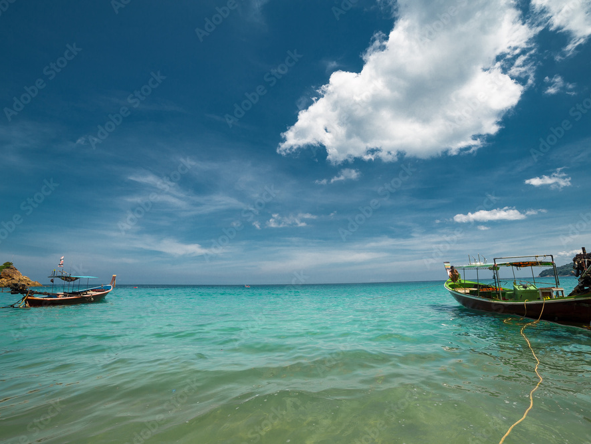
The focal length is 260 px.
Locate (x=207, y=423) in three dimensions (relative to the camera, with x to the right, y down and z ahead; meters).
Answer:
(-1.82, 4.20, 5.43)

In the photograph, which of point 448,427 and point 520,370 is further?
point 520,370

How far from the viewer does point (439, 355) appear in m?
9.91

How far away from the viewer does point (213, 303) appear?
4290cm

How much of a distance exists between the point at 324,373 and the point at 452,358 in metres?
5.12

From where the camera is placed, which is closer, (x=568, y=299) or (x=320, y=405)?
(x=320, y=405)

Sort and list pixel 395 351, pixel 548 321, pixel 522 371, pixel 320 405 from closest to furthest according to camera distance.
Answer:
pixel 320 405, pixel 522 371, pixel 395 351, pixel 548 321

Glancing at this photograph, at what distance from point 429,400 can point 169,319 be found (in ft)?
70.5

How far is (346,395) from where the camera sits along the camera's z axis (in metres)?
6.59

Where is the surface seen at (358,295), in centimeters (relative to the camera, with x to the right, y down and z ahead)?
(1520, 1790, 6164)

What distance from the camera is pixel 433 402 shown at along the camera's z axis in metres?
6.05

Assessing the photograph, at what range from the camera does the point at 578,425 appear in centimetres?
501

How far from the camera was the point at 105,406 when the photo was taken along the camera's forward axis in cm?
636

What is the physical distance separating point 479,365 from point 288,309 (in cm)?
2301

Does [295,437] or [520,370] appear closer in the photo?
[295,437]

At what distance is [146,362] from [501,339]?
16353mm

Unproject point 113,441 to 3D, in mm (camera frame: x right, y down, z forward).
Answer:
(-3365, 4086, 4888)

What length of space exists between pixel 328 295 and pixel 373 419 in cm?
6553

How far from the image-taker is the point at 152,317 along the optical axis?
2362 cm

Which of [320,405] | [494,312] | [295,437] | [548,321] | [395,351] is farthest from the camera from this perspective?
[494,312]

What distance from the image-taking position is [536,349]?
35.4 ft

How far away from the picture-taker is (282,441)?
4798 mm

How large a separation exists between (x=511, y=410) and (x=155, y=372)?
9.96 meters
